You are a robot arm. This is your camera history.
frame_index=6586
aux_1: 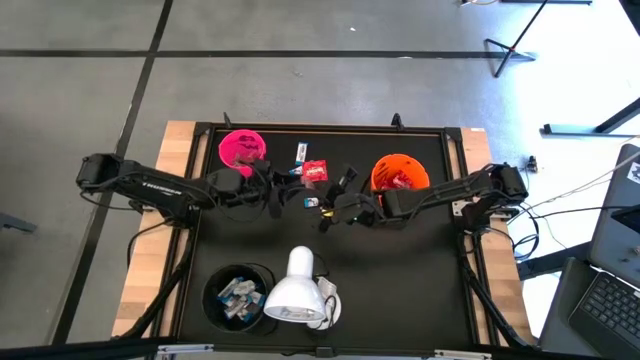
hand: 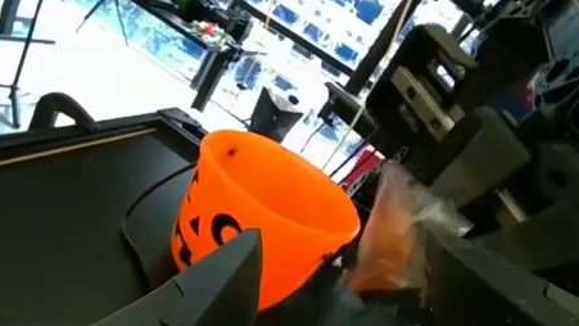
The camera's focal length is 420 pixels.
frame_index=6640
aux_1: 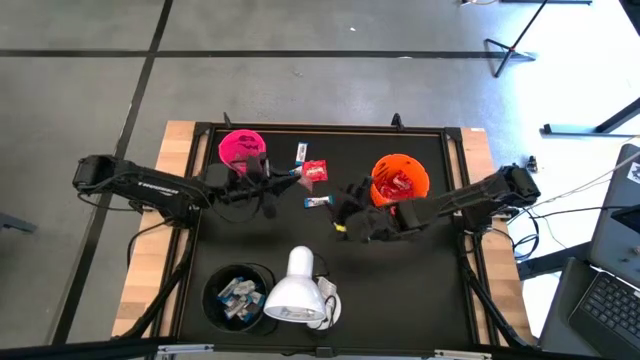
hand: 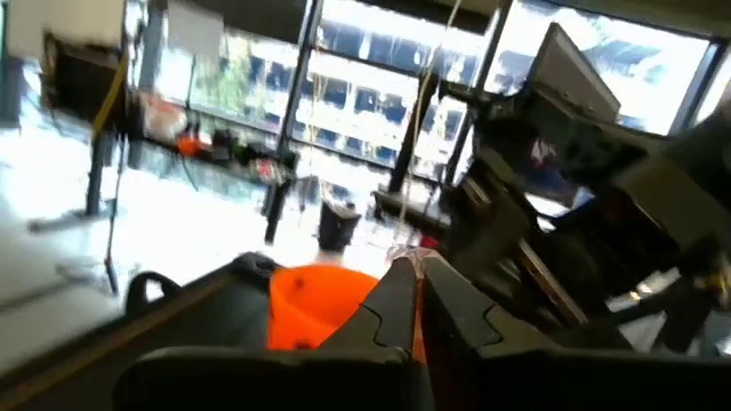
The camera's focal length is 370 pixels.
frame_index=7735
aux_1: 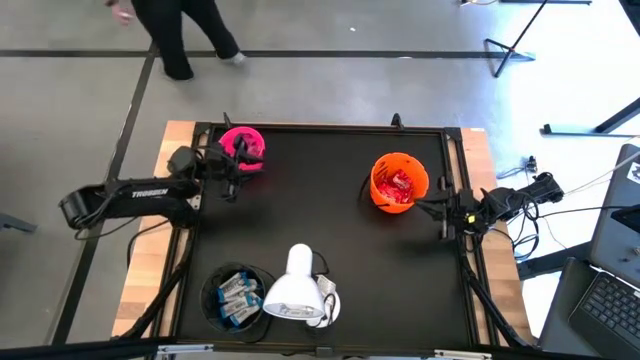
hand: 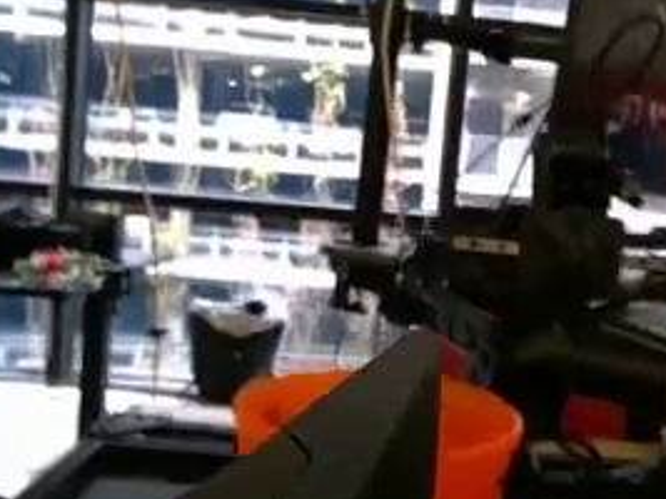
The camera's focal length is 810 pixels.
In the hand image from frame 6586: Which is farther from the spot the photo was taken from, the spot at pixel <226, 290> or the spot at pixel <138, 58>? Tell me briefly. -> the spot at pixel <138, 58>
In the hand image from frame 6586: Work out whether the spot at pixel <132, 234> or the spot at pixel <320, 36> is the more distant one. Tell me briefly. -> The spot at pixel <320, 36>, by depth.
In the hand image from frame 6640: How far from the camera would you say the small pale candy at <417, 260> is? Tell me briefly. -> Depth: 0.10 m.
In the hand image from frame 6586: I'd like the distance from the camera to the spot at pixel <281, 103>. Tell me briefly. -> Its depth is about 3.22 m.
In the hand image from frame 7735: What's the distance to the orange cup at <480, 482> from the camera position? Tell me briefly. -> That's 0.45 m.
